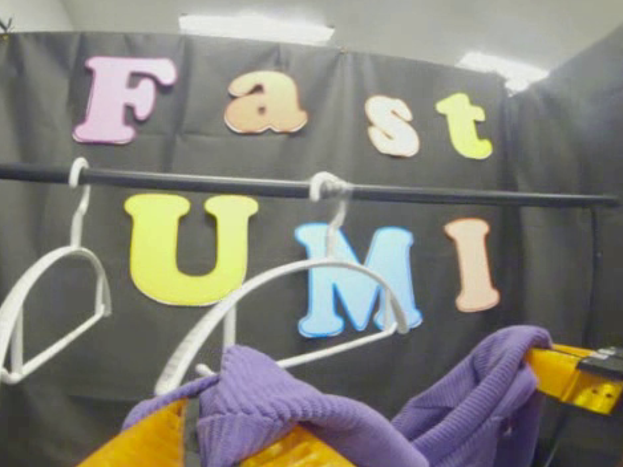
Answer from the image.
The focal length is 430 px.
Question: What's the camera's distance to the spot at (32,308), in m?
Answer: ~0.809 meters

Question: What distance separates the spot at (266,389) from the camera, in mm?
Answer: ~118 millimeters

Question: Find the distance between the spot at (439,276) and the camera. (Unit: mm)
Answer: ~1049 millimeters

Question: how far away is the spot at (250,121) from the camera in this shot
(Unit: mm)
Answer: ~1138 millimeters

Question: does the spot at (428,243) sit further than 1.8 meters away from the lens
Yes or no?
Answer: no

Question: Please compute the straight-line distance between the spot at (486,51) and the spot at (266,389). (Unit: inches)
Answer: ~126.0 inches

